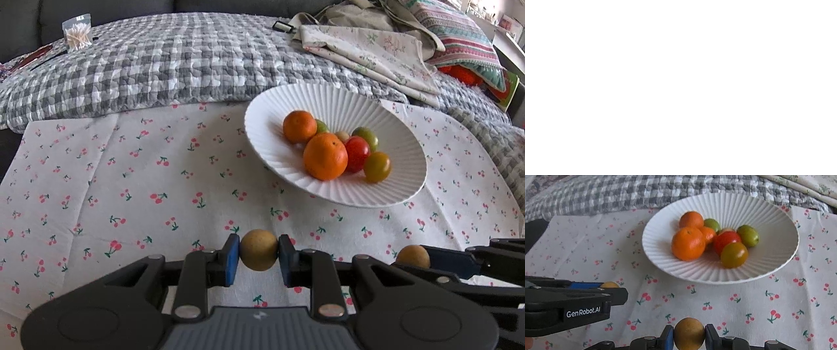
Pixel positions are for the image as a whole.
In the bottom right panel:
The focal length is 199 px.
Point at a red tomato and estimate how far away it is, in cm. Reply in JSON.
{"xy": [725, 240], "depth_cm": 24.5}
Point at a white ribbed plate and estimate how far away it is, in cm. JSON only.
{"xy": [663, 257], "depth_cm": 24.2}
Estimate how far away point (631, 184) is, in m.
0.40
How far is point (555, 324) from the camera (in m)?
0.09
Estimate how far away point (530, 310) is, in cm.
8.3
